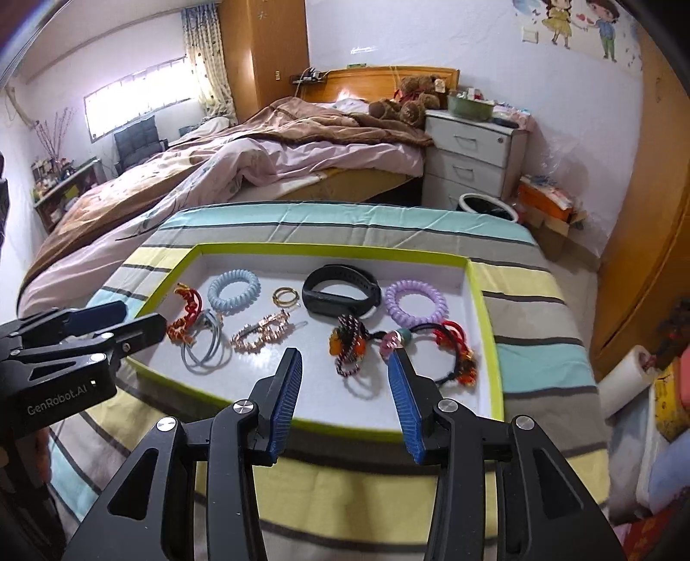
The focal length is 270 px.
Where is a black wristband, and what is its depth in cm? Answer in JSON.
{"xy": [319, 302], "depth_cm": 21.0}
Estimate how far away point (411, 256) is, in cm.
22.8
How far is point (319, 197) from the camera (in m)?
0.871
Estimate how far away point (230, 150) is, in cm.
63.0
